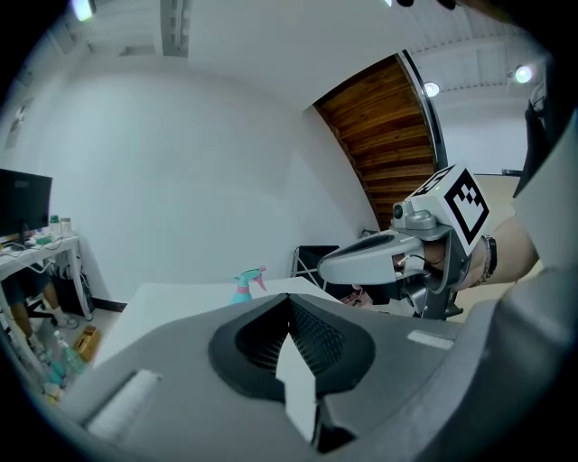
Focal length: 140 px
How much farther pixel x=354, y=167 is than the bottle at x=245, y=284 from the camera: 1.69 m.
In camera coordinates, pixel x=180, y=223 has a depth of 0.94 m.
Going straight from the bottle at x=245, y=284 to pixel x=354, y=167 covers 2.35 m.
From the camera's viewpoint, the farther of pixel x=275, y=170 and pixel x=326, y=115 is pixel x=326, y=115.
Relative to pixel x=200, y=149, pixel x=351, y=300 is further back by 0.67 m.
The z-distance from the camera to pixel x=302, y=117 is 1.42 m.
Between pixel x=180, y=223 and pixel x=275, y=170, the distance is 1.02 m.
